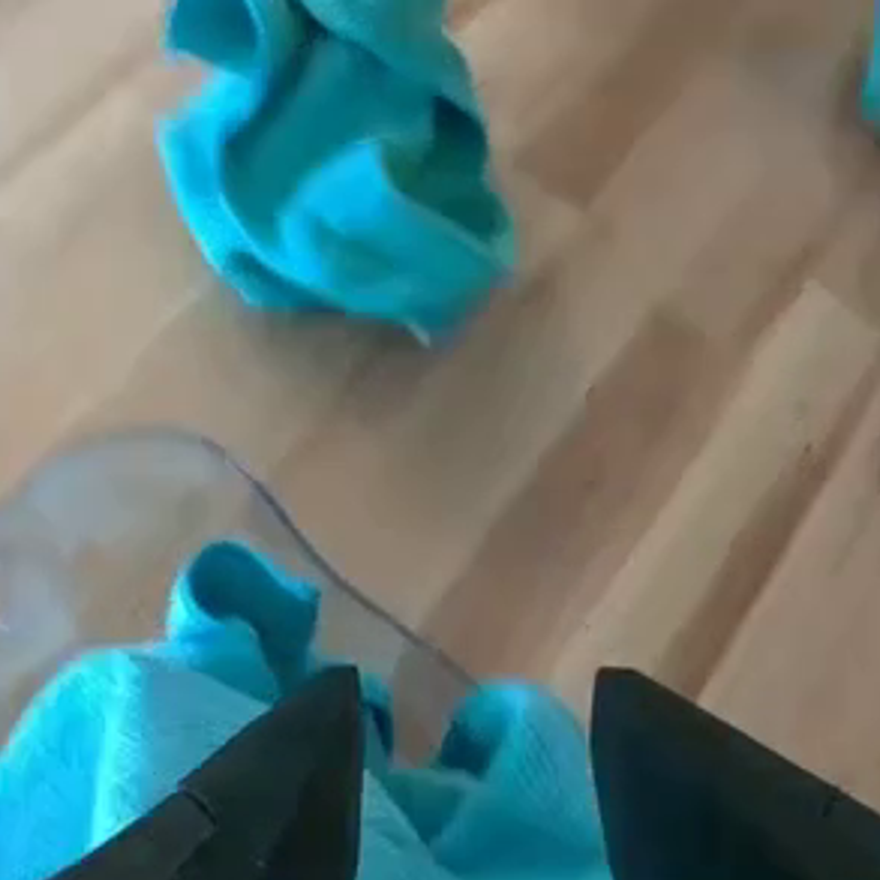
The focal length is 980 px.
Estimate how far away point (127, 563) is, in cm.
31.6
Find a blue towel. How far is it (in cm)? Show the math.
Pixel: (322, 148)
Edge pixels: (166, 171), (485, 171)
Span in the image = 485 - 166 = 319 px
Actual span ≈ 11.3 cm
Distance from the camera = focal length × actual span / span in the image = 980 × 11.3 / 319 = 34.7 cm
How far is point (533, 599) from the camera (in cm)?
32.6
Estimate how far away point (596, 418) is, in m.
0.35
